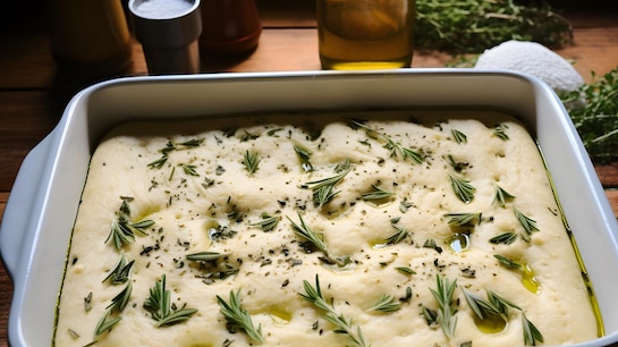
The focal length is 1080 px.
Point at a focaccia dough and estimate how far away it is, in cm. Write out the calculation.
Pixel: (348, 229)
Edge pixels: (72, 247), (566, 229)
Span in pixels = sqrt((566 - 72)^2 + (247 - 229)^2) = 494 px
Physical span ≈ 27.9 cm
Depth = focal length * physical span / span in pixels = 1080 * 27.9 / 494 = 61.0 cm
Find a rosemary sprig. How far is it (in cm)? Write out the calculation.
Pixel: (502, 313)
Edge pixels: (462, 289), (543, 338)
Span in pixels = sqrt((543 - 462)^2 + (338 - 289)^2) = 95 px
Physical span ≈ 5.0 cm
Depth = focal length * physical span / span in pixels = 1080 * 5.0 / 95 = 56.8 cm
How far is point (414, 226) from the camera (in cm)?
61.7
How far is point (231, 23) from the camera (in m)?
0.802
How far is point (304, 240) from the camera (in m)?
0.609
